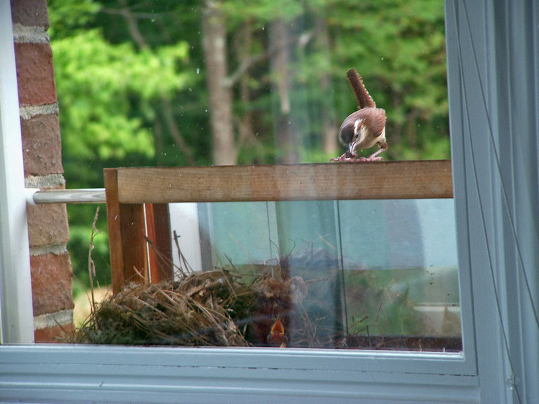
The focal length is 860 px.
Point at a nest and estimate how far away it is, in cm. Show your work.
Pixel: (208, 310)
Opposite edges: (75, 332), (329, 310)
Size in the image = √((329 − 75)² + (332 − 310)²) = 255 px
Actual size ≈ 26.4 cm
Depth = focal length × actual size ÷ size in the image = 860 × 26.4 ÷ 255 = 89.0 cm
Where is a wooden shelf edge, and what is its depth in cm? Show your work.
Pixel: (286, 182)
Opposite edges: (118, 184), (450, 179)
Size in the image = √((450 − 118)² + (184 − 179)²) = 332 px
Actual size ≈ 33.8 cm
Depth = focal length × actual size ÷ size in the image = 860 × 33.8 ÷ 332 = 87.6 cm
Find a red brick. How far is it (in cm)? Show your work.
Pixel: (35, 74)
Opposite edges: (31, 44), (39, 104)
Size in the image = √((39 − 31)² + (104 − 44)²) = 61 px
Actual size ≈ 6.8 cm
Depth = focal length × actual size ÷ size in the image = 860 × 6.8 ÷ 61 = 95.9 cm
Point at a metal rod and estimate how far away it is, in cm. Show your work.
Pixel: (69, 196)
Opposite edges: (31, 196), (104, 195)
Size in the image = √((104 − 31)² + (196 − 195)²) = 73 px
Actual size ≈ 8.1 cm
Depth = focal length × actual size ÷ size in the image = 860 × 8.1 ÷ 73 = 95.4 cm
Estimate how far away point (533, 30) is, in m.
0.738
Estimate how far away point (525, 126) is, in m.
0.746
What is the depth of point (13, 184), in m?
0.950
